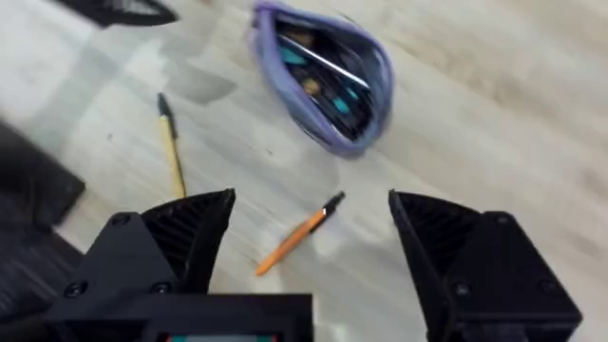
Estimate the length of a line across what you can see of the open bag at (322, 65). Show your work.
Actual size ≈ 11.1 cm
Opposite edges: (285, 103), (360, 28)
Size in pixels = √((360 − 285)² + (103 − 28)²) = 106 px
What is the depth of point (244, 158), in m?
0.452
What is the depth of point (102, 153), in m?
0.465
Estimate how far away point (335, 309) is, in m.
0.416
